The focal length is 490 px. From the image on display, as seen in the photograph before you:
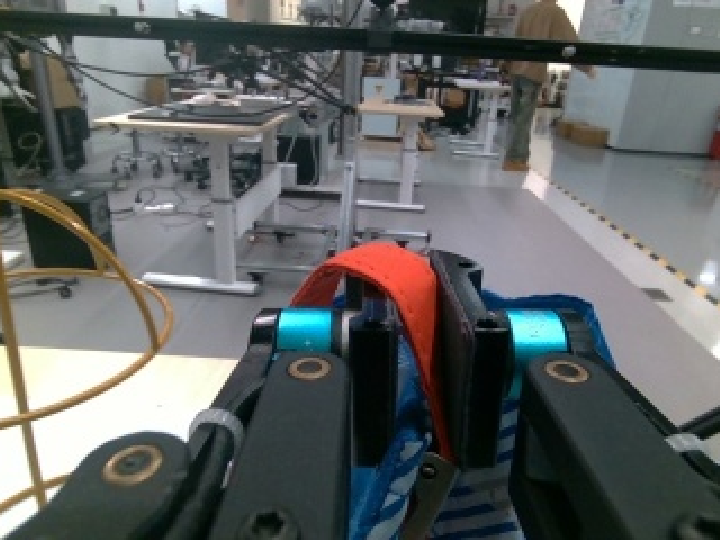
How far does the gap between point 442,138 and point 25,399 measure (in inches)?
220.49

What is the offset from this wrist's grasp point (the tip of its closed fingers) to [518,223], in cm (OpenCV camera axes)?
(103.0, -31.0, 307.8)

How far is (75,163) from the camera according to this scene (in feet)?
11.333

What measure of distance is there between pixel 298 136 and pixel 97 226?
1558 millimetres

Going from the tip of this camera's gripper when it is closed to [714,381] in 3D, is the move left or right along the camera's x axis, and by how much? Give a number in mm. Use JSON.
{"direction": "right", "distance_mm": 1241}

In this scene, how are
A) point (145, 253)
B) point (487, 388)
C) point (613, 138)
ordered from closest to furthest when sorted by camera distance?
point (487, 388) < point (145, 253) < point (613, 138)

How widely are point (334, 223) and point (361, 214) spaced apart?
1.101 ft

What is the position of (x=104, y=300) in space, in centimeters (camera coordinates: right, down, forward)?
(-103.8, 12.4, 198.6)

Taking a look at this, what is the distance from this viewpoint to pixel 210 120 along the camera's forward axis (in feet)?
6.005

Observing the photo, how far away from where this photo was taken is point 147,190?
130.68 inches

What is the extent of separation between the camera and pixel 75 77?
330.0 cm

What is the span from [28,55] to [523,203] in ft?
11.284

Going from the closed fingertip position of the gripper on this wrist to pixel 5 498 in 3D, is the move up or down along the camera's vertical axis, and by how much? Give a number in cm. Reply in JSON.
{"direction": "down", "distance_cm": 16.7}

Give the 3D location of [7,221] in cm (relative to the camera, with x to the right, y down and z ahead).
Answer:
(-192.4, -26.5, 266.1)

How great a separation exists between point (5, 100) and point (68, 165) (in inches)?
20.50

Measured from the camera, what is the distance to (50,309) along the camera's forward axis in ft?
6.243

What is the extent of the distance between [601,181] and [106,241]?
3962 mm

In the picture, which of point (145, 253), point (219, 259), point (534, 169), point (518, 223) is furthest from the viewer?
point (534, 169)

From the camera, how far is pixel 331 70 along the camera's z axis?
188.7cm

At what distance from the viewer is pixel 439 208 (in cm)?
340.3

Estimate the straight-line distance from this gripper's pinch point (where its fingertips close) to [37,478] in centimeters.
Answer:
29.1

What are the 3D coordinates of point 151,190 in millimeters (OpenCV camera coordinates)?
(-1416, -544, 3327)

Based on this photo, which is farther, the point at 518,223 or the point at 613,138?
the point at 613,138

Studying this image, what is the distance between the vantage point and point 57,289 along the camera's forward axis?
2021mm

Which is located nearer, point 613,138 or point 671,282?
point 671,282

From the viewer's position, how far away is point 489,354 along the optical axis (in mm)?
77

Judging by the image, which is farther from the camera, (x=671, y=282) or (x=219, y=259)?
(x=671, y=282)
